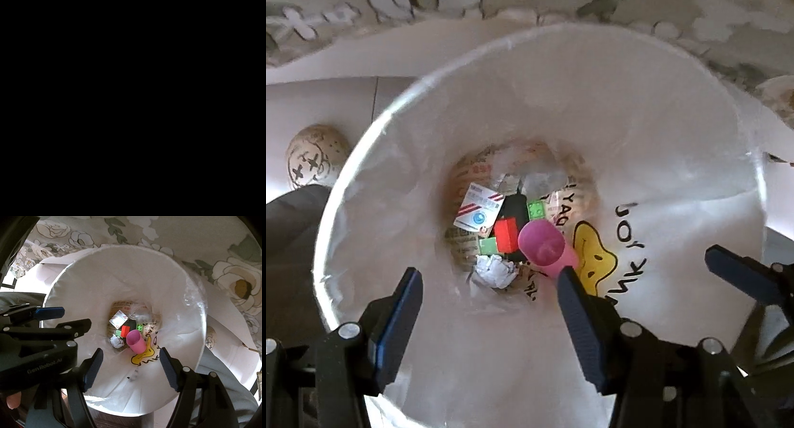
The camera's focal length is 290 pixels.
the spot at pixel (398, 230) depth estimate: 7 in
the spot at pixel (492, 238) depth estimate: 14 in
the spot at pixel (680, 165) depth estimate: 7 in
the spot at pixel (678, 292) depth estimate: 8 in
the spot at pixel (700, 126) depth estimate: 6 in
